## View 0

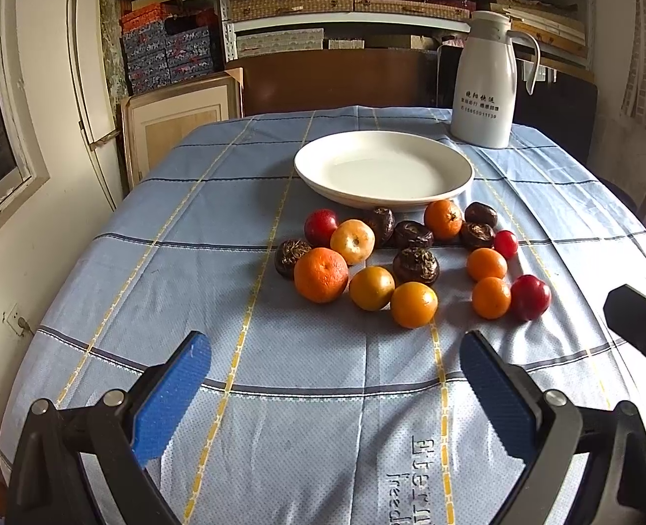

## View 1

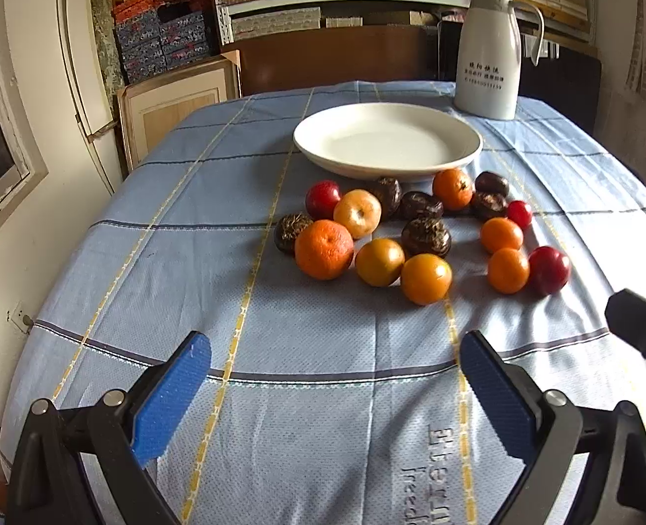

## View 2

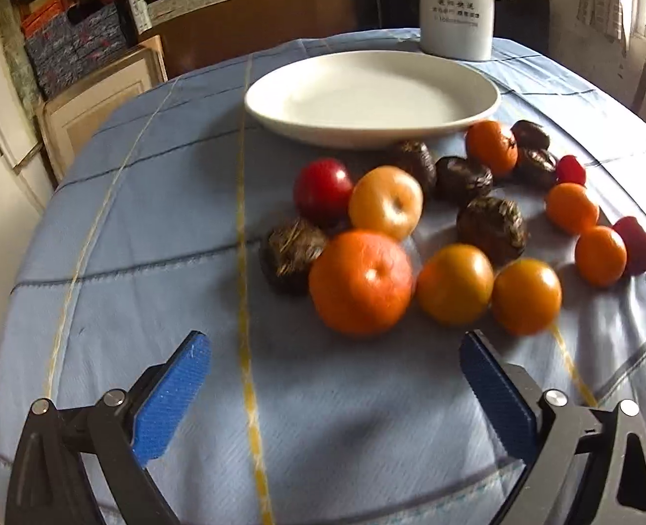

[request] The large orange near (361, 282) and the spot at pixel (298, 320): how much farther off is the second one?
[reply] 36 mm.
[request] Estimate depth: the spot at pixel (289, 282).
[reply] 152 mm.
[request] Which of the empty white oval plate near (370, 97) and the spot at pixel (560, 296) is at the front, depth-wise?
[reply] The spot at pixel (560, 296).
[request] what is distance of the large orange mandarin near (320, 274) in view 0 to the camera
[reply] 244 mm.
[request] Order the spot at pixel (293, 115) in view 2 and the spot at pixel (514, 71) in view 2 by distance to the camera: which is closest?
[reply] The spot at pixel (293, 115) in view 2.
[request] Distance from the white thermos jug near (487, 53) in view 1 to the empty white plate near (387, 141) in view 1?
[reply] 310 mm.
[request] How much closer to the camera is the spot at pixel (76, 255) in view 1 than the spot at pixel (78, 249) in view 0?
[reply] 743 mm.
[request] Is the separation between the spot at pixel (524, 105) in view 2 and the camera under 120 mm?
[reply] Nope.
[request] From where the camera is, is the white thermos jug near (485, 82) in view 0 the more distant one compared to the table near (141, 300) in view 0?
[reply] Yep.
